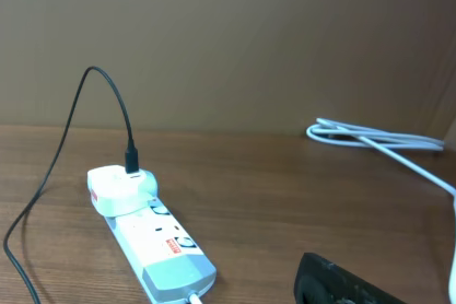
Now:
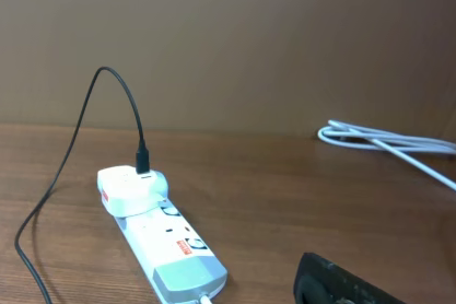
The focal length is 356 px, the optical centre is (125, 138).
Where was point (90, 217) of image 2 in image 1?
[79, 217]
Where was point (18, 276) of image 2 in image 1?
[7, 277]
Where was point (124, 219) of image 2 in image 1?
[113, 218]
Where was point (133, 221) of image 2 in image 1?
[123, 220]
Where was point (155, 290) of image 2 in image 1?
[145, 289]
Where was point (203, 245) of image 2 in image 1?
[193, 243]
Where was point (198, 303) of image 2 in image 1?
[187, 301]
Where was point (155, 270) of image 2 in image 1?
[145, 269]
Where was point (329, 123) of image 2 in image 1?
[317, 120]
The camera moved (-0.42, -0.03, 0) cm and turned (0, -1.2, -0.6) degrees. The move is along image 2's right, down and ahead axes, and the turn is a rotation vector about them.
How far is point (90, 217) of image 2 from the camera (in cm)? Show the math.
In image 1: (79, 217)
Lens distortion: small
With the camera's turn undone = (79, 217) rotated by (0, 1.2, 0.6) degrees = (86, 216)
Disparity in x = 86 − 90 = -4 px, too small to triangulate
Depth by eye ≈ 41.4 cm
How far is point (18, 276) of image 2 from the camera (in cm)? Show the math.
In image 1: (7, 277)
Lens distortion: small
With the camera's turn undone = (7, 277) rotated by (0, 1.2, 0.6) degrees = (14, 275)
Disparity in x = 14 − 18 = -4 px, too small to triangulate
Depth by eye ≈ 33.0 cm
